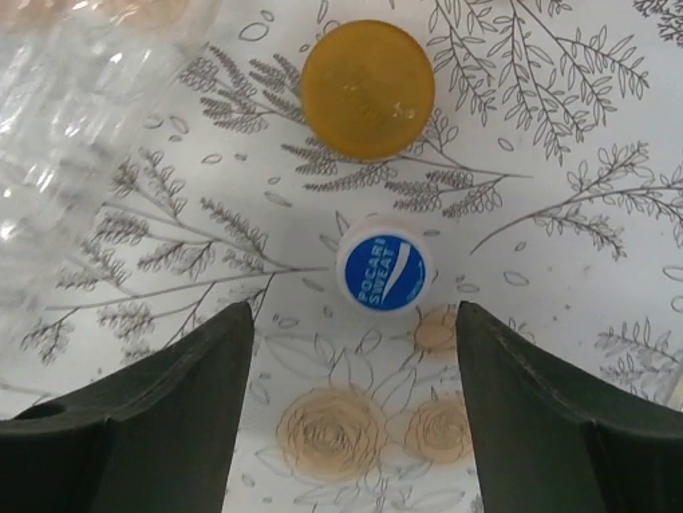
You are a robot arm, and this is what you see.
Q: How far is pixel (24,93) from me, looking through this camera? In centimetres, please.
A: 15.9
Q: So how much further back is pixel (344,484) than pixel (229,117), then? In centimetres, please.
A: 3.6
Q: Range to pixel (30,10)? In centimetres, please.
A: 15.4
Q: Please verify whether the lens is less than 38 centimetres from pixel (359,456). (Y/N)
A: Y
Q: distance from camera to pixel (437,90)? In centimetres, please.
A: 15.9
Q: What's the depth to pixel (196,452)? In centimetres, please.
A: 10.1
